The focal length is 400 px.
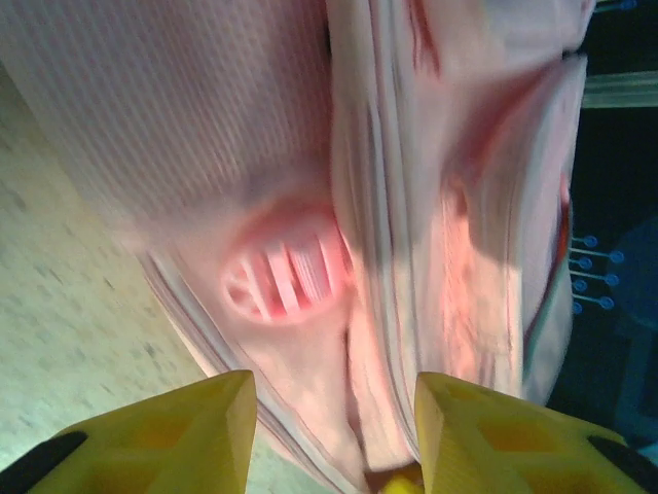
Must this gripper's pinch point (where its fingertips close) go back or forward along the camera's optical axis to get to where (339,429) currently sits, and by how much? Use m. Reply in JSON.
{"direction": "forward", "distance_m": 0.072}

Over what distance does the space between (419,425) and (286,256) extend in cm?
6.1

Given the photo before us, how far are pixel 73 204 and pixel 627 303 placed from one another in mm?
718

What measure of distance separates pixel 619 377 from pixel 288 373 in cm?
64.2

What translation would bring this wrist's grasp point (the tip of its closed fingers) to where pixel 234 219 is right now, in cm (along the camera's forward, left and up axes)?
(2.5, 2.9, 4.2)

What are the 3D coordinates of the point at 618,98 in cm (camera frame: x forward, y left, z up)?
(65.5, -47.9, 24.5)

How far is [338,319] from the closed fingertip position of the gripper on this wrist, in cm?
5.4

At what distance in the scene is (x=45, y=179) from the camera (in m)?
0.12

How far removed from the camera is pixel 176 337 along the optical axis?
6.70 inches

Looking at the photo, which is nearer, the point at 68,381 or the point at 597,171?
the point at 68,381

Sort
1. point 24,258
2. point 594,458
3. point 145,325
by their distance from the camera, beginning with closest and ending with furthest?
point 594,458 → point 24,258 → point 145,325

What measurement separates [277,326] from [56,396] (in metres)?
0.08

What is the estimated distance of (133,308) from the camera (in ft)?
0.50

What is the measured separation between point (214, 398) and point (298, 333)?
67mm

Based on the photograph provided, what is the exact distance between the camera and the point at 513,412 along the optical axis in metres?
0.07

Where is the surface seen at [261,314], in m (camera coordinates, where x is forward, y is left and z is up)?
(0.131, 0.022, -0.022)

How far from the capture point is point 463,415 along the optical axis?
69 mm

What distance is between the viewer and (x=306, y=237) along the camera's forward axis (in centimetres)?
12.5

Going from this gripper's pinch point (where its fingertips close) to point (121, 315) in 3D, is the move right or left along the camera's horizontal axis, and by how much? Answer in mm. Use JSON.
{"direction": "left", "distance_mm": 80}

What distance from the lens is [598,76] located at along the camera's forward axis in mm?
667

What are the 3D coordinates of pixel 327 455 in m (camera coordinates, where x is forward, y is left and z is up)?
(0.166, 0.001, -0.087)

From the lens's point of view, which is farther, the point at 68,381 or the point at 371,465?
the point at 371,465

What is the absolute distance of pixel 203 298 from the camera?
0.405ft

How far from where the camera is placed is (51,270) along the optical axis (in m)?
0.13

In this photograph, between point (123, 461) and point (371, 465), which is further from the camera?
point (371, 465)

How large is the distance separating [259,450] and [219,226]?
16.3 cm

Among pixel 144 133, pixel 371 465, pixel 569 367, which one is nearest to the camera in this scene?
pixel 144 133
